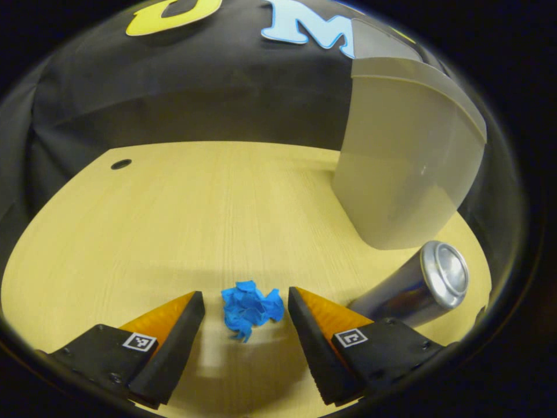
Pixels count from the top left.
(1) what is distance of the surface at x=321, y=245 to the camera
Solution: Roughly 9.3 inches
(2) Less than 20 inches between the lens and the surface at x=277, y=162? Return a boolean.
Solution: True
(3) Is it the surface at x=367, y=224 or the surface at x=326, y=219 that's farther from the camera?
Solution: The surface at x=326, y=219
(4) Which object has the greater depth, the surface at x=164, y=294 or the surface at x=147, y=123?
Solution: The surface at x=147, y=123
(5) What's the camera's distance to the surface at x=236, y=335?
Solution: Roughly 4.8 inches
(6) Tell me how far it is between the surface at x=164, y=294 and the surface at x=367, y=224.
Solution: Roughly 10.6 inches
